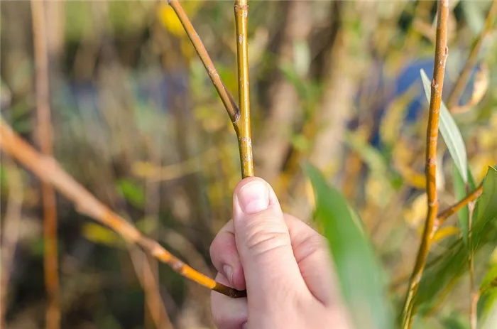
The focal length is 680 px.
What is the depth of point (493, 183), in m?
0.280
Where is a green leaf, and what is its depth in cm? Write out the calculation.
Pixel: (449, 132)
Opposite edges: (422, 69), (467, 180)
Apparent size = √((467 - 422)² + (180 - 69)²) = 120 px
Real size ≈ 5.7 cm
Distance = focal length × real size / apparent size = 680 × 5.7 / 120 = 32.3 cm
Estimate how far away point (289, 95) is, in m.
0.677
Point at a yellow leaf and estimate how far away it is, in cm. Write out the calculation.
Pixel: (100, 234)
Opposite edges: (82, 227), (121, 242)
Apparent size = √((121 - 82)² + (242 - 227)²) = 42 px
Real size ≈ 4.7 cm
Distance = focal length × real size / apparent size = 680 × 4.7 / 42 = 76.1 cm
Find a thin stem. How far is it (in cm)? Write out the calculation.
Pixel: (458, 206)
Opposite edges: (434, 224), (483, 187)
Apparent size = √((483 - 434)² + (224 - 187)²) = 61 px
Real size ≈ 2.7 cm
Distance = focal length × real size / apparent size = 680 × 2.7 / 61 = 30.1 cm
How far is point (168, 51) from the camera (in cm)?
70.4
